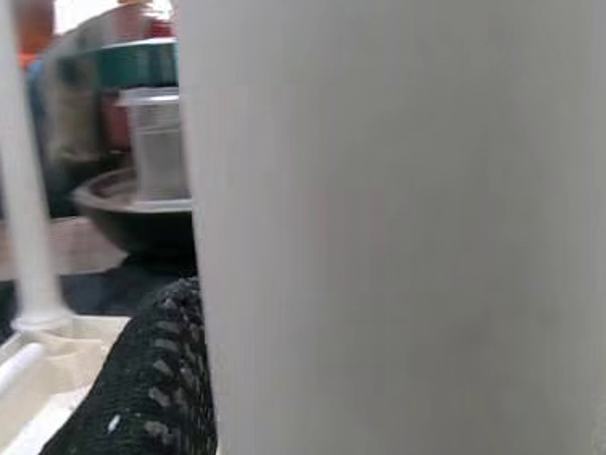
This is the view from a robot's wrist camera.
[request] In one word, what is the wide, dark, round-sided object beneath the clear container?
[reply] Bowl
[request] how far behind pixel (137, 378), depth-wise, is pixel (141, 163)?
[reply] Subtracting the depth of pixel (137, 378) from that of pixel (141, 163) gives 745 mm.
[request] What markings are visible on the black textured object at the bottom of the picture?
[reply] It bears rows of small grey patches.
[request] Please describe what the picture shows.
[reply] A large, plain, pale grey surface fills most of the view, with a dark textured object, a white post and some blurred containers visible to its left.
